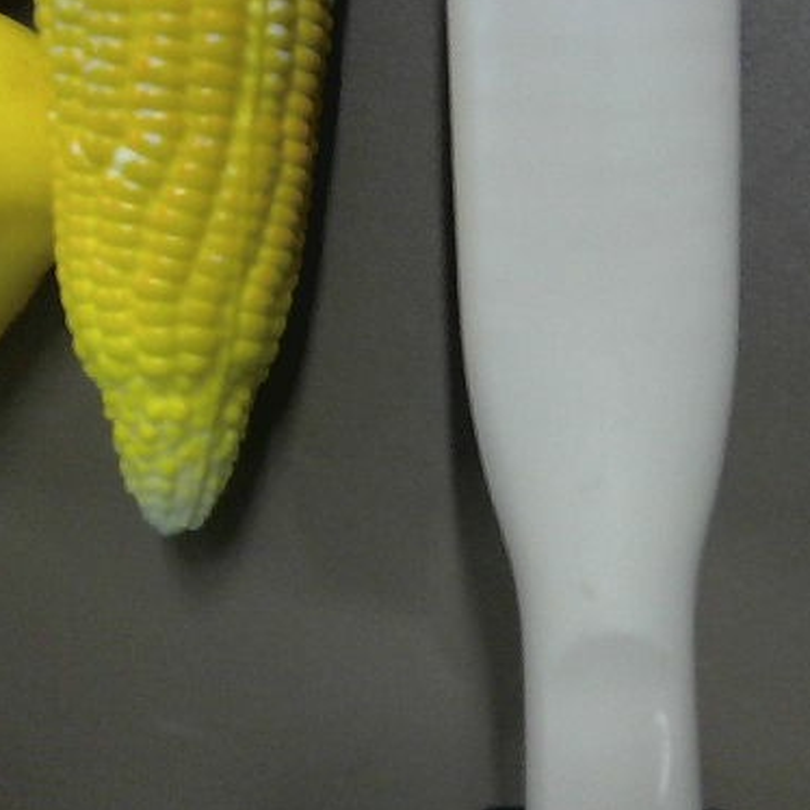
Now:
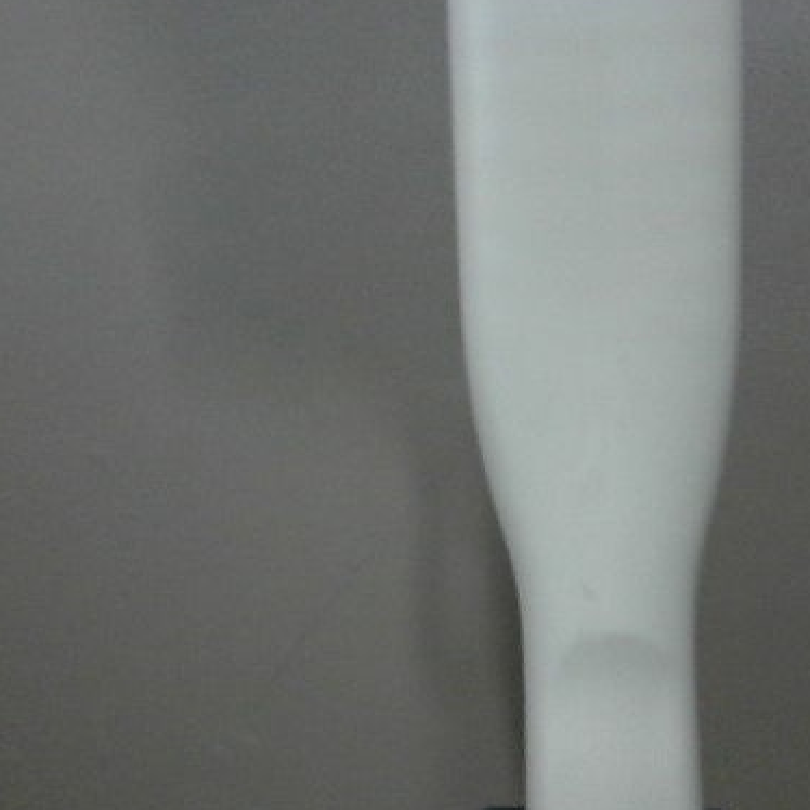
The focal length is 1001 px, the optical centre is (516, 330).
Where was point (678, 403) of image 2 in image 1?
moved
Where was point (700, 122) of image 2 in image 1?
moved
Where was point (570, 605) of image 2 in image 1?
moved
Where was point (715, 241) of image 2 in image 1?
moved
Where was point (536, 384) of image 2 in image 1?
moved
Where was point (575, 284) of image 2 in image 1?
moved
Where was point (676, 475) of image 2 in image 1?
moved
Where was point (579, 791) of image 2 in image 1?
moved
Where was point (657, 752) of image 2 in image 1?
moved
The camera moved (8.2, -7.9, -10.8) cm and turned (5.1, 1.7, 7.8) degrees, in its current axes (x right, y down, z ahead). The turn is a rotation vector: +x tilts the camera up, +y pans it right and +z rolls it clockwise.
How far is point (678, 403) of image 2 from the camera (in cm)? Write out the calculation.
In image 1: it moved, so can't triangulate
Depth by eye: about 11.2 cm
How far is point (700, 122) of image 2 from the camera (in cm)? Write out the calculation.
In image 1: it moved, so can't triangulate
Depth by eye: about 11.1 cm
